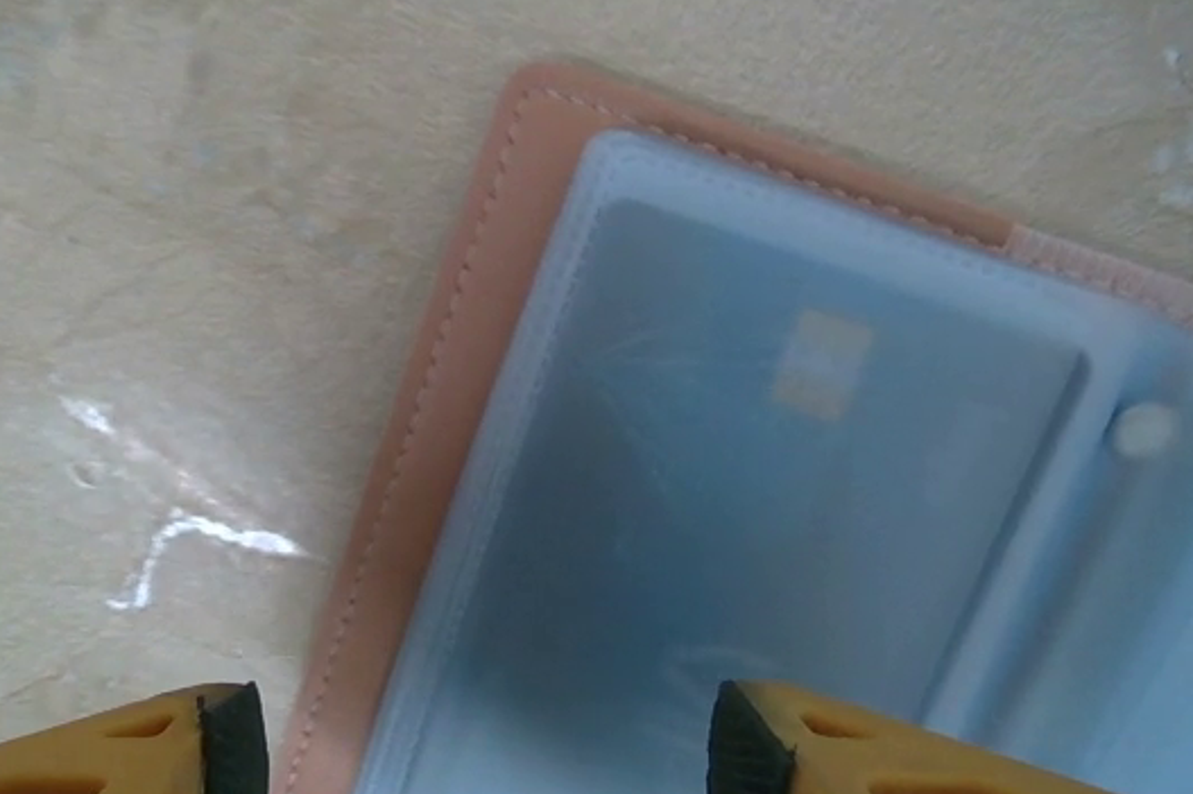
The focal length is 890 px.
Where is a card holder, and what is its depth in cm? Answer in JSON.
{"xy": [836, 451], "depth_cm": 9.8}
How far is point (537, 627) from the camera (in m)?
0.105
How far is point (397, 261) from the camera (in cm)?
11.0
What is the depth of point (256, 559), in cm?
11.9
